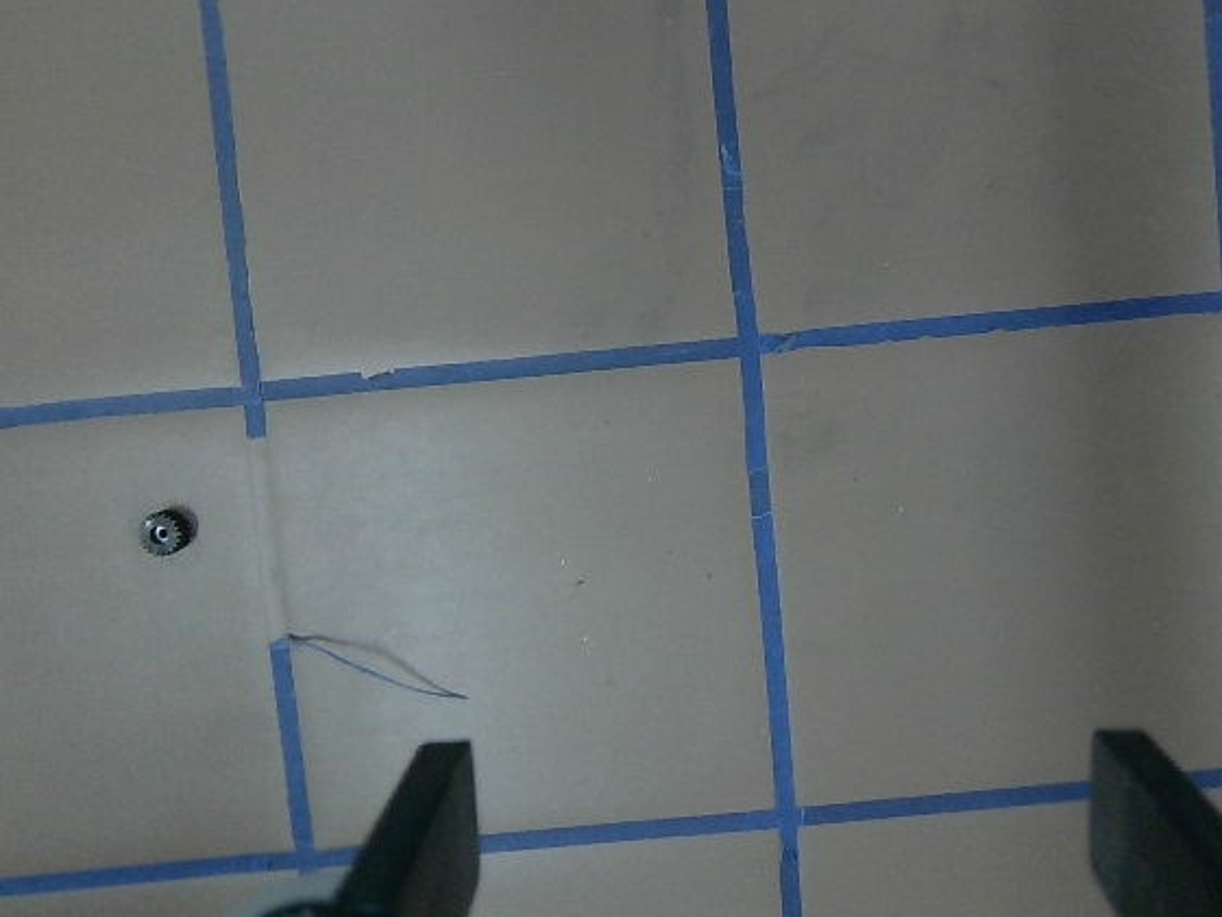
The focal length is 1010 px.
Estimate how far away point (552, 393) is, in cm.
50.3
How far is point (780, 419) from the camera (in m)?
0.503
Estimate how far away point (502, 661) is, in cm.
51.2
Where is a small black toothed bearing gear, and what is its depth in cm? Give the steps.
Pixel: (166, 530)
Endpoints: (140, 532), (194, 532)
Span in the image = 194 - 140 = 54 px
Real span ≈ 2.5 cm
Distance from the camera = focal length × real span / span in the image = 1010 × 2.5 / 54 = 46.8 cm
